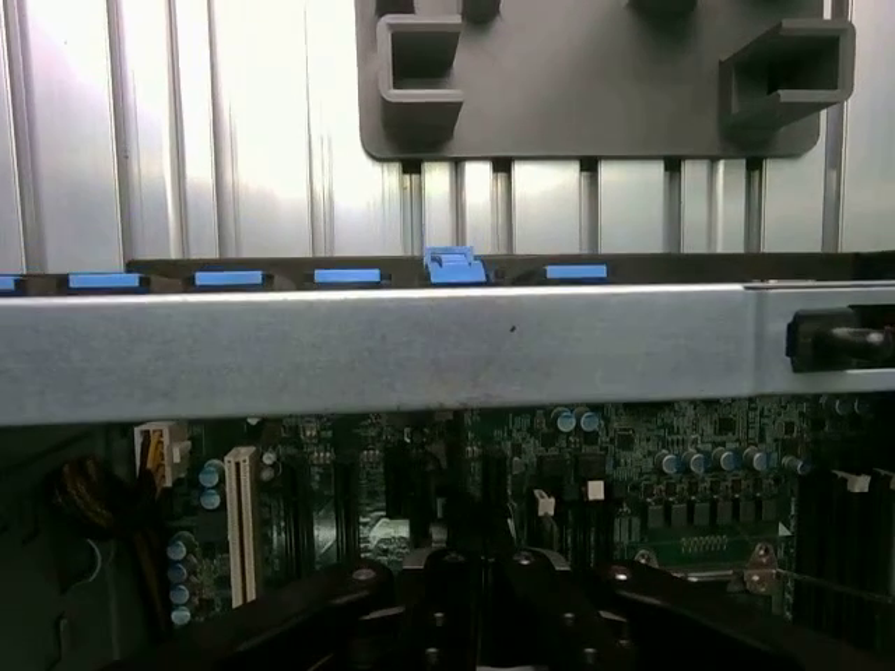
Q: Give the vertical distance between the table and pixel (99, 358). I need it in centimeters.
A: 17.0 cm
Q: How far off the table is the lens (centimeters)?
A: 24.6 cm
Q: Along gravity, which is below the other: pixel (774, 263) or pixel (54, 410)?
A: pixel (774, 263)
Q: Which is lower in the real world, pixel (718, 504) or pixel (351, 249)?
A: pixel (351, 249)
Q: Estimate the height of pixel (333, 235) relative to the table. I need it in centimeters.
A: 0.0 cm
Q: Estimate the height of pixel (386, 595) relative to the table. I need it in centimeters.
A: 15.1 cm
